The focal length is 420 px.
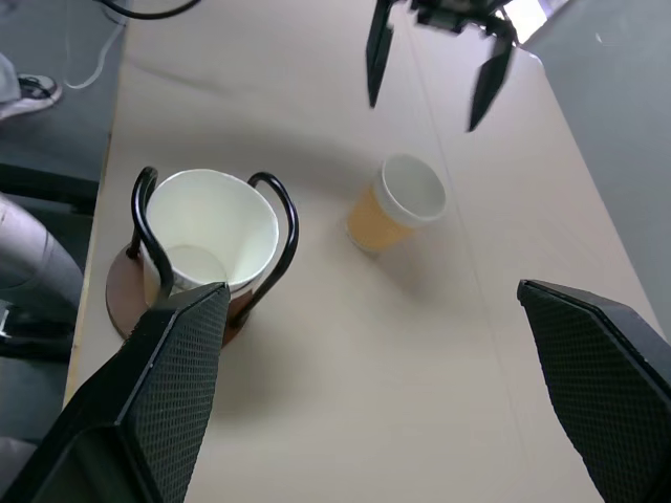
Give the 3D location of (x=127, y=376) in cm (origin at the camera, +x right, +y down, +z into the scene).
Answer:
(-3.1, 1.9, 6.2)

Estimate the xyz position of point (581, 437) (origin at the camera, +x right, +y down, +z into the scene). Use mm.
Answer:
(48, 35, 78)

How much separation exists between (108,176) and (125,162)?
1.9 centimetres

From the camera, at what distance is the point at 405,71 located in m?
0.586

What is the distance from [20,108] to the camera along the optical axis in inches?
37.54

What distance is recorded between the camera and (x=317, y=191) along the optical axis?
42.0cm

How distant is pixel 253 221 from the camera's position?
26.1 centimetres

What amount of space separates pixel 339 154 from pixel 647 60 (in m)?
0.762

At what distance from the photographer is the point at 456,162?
1.820ft

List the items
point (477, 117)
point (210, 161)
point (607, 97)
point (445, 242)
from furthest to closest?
point (607, 97)
point (445, 242)
point (210, 161)
point (477, 117)

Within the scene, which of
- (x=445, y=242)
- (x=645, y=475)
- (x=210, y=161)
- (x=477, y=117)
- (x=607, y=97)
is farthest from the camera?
(x=607, y=97)

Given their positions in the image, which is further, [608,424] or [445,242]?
[445,242]

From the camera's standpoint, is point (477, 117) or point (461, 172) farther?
point (461, 172)

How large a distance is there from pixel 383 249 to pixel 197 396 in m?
0.359

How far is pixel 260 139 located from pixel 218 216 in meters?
0.170

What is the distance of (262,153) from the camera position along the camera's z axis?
40.8cm

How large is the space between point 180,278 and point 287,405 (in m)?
0.157

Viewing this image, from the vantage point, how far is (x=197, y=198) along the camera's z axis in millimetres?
252

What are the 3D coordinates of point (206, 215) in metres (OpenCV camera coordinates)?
(-0.081, -0.024, 0.267)

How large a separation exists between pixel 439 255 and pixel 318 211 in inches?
5.99

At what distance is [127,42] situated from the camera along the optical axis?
15.09 inches

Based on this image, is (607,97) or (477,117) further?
(607,97)

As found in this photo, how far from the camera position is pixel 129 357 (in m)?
0.066
